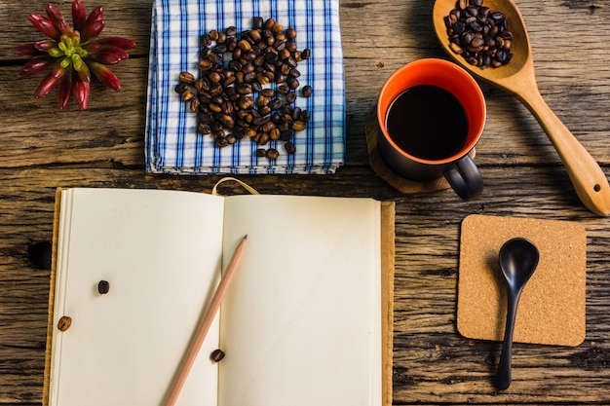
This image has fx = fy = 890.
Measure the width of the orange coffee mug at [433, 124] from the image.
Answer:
8.4 centimetres
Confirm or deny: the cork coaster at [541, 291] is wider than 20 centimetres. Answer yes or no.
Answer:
no
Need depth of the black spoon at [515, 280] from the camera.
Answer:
70.0 centimetres
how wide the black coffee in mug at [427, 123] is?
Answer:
6.2 centimetres
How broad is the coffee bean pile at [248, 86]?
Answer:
10.7 centimetres
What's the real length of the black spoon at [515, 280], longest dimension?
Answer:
12.0 centimetres
